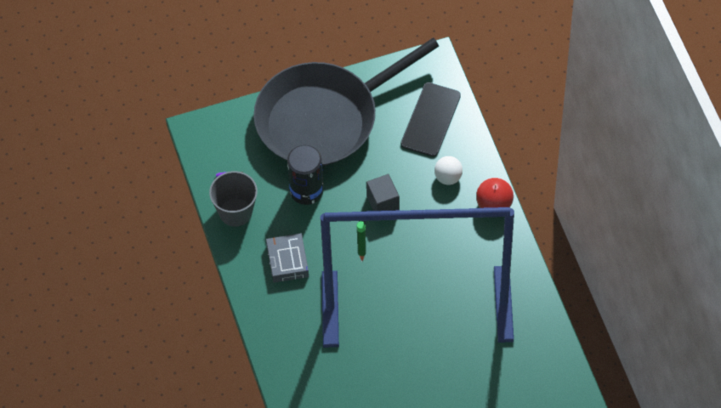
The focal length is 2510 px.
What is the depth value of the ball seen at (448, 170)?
4.86 meters
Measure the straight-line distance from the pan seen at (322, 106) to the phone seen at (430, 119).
0.22 meters
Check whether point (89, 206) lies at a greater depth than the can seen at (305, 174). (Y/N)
Y
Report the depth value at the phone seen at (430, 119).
4.97 meters
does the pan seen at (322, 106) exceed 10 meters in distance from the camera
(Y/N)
N
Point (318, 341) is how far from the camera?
4.73 meters
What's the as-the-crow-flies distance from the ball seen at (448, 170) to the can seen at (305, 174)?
0.28 meters
